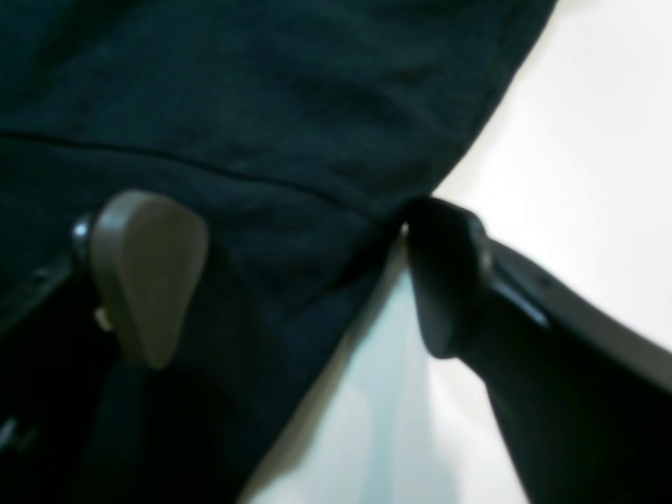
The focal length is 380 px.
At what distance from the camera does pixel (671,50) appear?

about 14.4 centimetres

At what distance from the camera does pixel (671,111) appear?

about 14.1 centimetres

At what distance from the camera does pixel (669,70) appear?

about 14.3 centimetres

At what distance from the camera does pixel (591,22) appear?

about 14.5 centimetres

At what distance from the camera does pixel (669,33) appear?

about 14.4 centimetres

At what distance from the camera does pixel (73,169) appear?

about 10.2 centimetres

